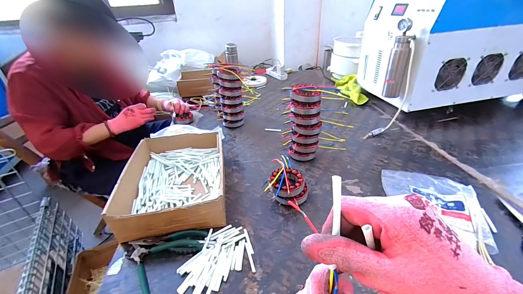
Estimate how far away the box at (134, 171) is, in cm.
62.0
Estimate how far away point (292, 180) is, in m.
0.562
